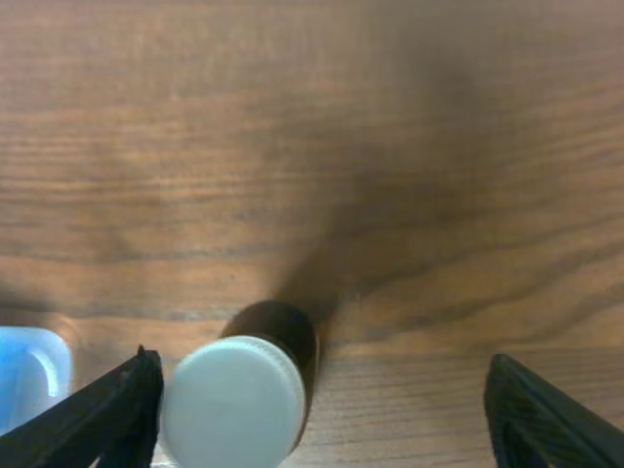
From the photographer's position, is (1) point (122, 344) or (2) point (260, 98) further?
(2) point (260, 98)

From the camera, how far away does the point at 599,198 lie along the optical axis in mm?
207

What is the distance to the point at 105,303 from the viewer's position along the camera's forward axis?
0.205 metres

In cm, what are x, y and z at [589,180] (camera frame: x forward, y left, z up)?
(20.9, -14.0, 2.7)

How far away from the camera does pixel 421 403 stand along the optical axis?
0.190 metres

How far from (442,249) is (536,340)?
60mm

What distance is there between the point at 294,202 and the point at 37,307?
0.133 meters

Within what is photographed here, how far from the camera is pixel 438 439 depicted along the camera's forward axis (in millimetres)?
187

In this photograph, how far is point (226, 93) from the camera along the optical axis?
0.226 metres

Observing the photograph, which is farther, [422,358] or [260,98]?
[260,98]

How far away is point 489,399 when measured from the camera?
3.67 inches

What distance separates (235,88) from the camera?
226 mm

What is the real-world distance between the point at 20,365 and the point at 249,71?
17.7cm

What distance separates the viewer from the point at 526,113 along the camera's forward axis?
0.218 m

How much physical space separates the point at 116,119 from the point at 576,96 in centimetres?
24.3

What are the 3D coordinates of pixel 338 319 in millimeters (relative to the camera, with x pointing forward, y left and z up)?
(200, -13, -40)

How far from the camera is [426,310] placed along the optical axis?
0.653ft

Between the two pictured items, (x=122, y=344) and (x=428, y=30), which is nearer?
(x=122, y=344)

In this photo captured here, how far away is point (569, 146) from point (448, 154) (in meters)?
0.063

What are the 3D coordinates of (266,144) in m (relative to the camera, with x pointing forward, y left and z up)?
(0.219, 0.023, 0.046)

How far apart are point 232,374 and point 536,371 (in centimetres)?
16.1
